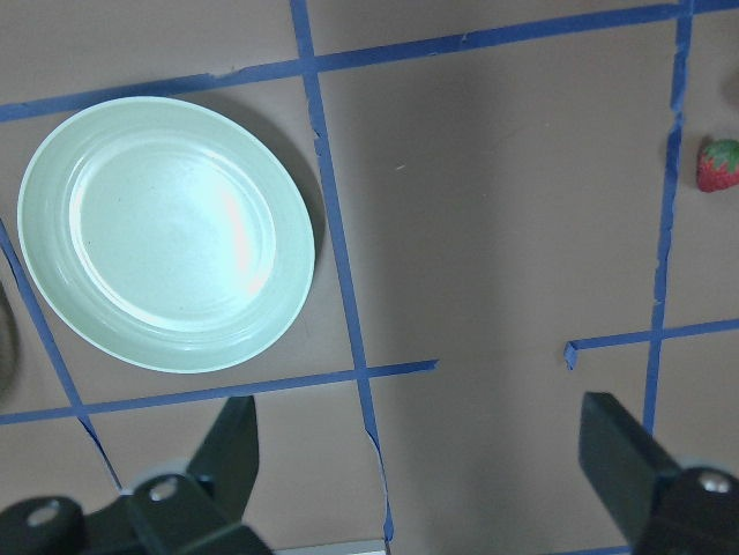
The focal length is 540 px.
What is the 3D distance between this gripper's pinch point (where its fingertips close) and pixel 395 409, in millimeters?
304

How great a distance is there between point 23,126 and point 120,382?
20.4cm

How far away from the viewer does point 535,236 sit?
39.3 cm

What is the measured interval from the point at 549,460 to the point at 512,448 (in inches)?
1.50

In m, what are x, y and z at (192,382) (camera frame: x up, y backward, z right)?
(-0.086, -0.438, -0.151)

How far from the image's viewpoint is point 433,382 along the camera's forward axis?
444 mm

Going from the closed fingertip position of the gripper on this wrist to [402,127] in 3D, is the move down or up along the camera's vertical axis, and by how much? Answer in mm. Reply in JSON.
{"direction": "up", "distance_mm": 137}

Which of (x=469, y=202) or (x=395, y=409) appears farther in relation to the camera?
(x=395, y=409)

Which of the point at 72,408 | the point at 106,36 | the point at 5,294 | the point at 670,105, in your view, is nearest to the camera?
the point at 106,36

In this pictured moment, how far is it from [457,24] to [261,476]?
0.397 m

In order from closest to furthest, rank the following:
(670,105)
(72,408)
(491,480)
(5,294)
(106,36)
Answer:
1. (106,36)
2. (670,105)
3. (5,294)
4. (72,408)
5. (491,480)

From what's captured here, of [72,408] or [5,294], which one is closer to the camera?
[5,294]

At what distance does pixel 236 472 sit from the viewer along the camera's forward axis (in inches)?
4.83

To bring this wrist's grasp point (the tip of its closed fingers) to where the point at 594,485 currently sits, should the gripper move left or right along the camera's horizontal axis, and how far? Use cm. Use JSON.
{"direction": "right", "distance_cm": 4.3}

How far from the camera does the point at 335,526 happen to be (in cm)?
51.0

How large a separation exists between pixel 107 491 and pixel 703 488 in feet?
1.698

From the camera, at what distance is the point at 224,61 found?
34.0cm

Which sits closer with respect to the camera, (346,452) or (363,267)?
(363,267)

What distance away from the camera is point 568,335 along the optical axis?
0.428 m

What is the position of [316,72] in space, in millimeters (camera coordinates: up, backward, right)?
(130, -344, -39)

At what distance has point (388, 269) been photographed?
0.401m

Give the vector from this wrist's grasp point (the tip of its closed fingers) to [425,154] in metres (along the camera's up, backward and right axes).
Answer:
(0.121, -0.207, 0.020)

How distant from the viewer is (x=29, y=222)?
36.0 cm

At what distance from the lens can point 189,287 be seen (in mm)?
397

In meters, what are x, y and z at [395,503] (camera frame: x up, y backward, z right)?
(-0.210, -0.499, 0.016)

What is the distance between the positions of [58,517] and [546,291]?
1.214ft

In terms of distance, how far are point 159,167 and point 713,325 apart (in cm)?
43.3
